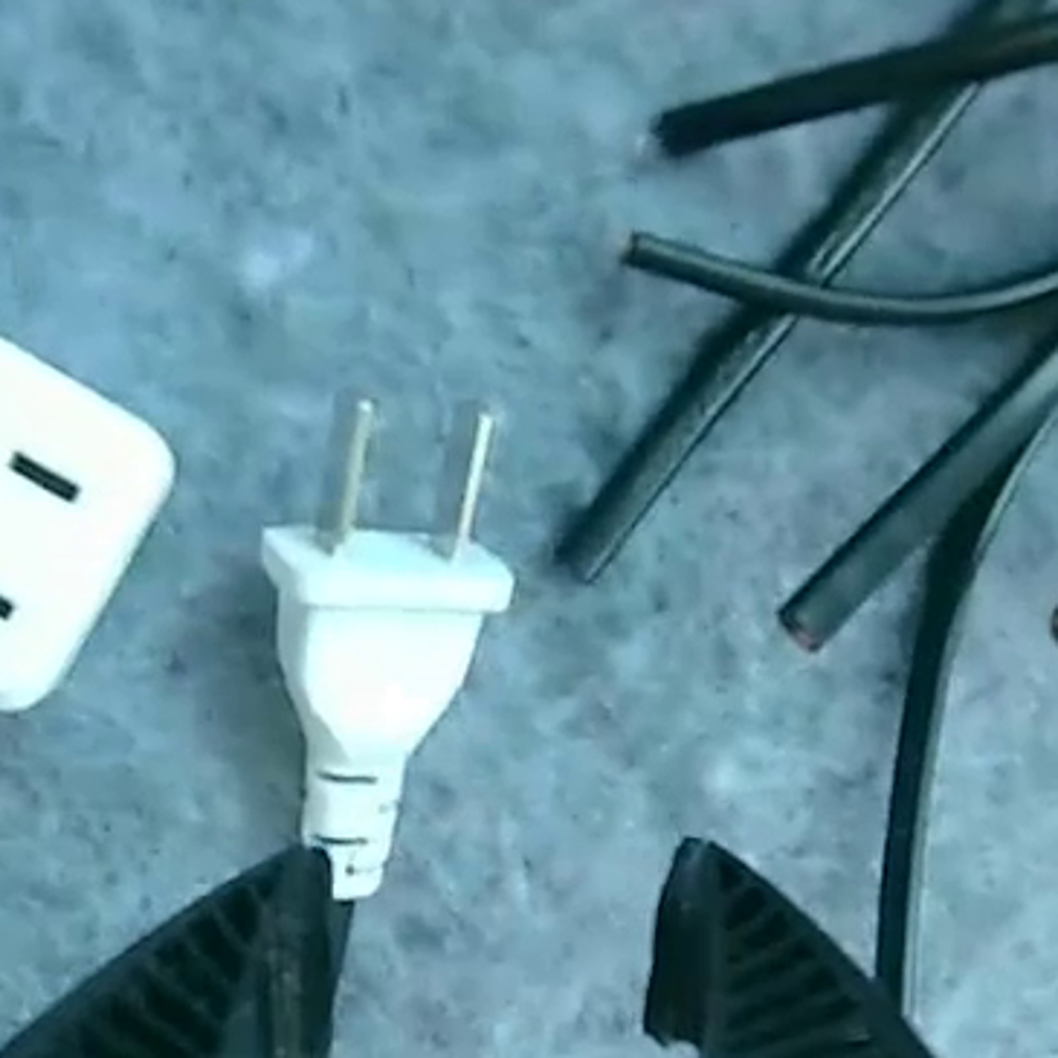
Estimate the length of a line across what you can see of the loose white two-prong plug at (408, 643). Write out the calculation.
Actual size ≈ 2.0 cm
Edge pixels: (281, 660), (479, 635)
Apparent size = √((479 - 281)² + (660 - 635)²) = 200 px
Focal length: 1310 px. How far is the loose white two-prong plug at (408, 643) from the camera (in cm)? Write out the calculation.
Depth = focal length · actual size / apparent size = 1310 · 2.0 / 200 = 13.1 cm
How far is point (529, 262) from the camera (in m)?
0.134
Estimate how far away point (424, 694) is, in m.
0.130
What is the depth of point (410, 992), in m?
0.147
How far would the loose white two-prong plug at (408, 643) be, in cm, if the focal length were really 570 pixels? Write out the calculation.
Depth = focal length · actual size / apparent size = 570 · 2.0 / 200 = 5.7 cm
